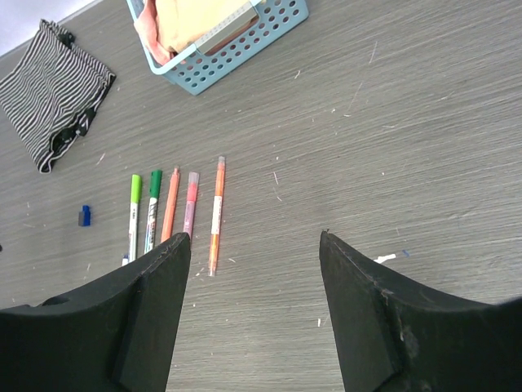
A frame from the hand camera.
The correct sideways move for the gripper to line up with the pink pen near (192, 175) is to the left.
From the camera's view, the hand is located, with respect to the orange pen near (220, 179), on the right.
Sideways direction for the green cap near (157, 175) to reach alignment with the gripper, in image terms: right.
